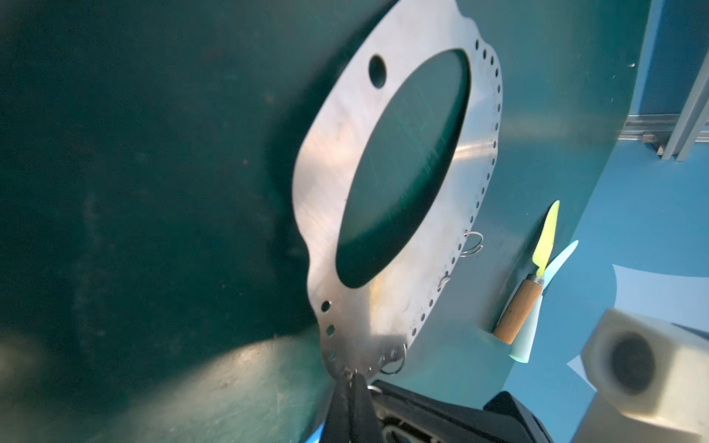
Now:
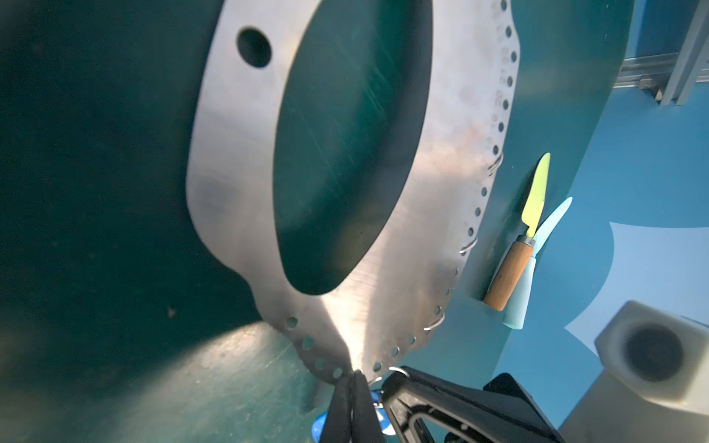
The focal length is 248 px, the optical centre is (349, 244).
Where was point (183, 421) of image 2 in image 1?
[262, 422]
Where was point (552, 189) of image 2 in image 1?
[560, 232]
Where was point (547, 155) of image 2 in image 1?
[557, 202]
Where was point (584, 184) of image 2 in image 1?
[590, 229]
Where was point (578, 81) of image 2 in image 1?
[586, 139]
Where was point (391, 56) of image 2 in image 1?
[443, 137]
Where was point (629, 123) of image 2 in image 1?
[633, 173]
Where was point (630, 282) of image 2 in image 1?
hidden
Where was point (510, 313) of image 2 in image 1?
[517, 347]
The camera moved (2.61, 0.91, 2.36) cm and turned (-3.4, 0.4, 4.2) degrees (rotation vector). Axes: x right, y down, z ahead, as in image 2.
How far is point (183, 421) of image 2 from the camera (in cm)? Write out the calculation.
In image 1: (262, 422)
Lens distortion: small, but non-square pixels can throw off triangulation
Estimated depth ≈ 8.9 cm
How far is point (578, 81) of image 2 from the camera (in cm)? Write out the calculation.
In image 1: (586, 139)
Lens distortion: small, but non-square pixels can throw off triangulation
Estimated depth ≈ 28.5 cm
